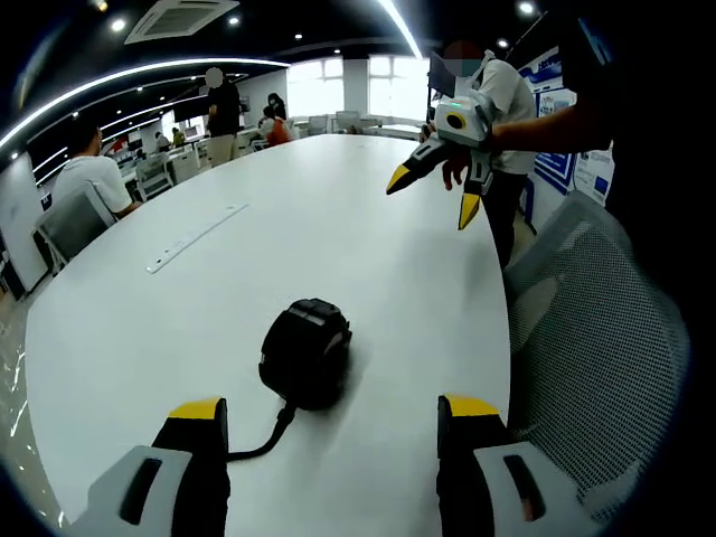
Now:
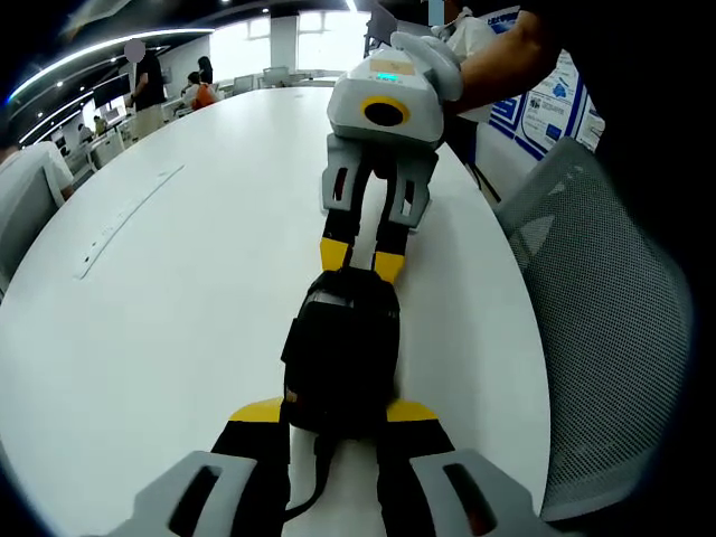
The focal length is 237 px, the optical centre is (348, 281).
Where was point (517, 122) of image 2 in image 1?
[569, 176]
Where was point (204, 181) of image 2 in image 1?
[267, 219]
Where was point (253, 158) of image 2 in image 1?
[309, 206]
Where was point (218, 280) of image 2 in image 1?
[263, 294]
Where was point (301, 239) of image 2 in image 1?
[327, 277]
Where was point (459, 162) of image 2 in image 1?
[486, 222]
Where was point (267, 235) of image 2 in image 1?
[304, 270]
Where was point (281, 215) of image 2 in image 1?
[318, 257]
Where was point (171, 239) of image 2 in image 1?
[235, 259]
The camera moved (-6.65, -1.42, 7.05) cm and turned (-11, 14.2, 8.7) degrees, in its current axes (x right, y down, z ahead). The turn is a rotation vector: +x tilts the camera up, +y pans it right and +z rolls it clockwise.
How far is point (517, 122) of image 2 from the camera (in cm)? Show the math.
In image 1: (569, 176)
Lens distortion: too large to triangulate
Depth by eye: about 141.2 cm
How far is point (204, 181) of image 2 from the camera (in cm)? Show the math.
In image 1: (267, 219)
Lens distortion: too large to triangulate
Depth by eye: about 31.6 cm
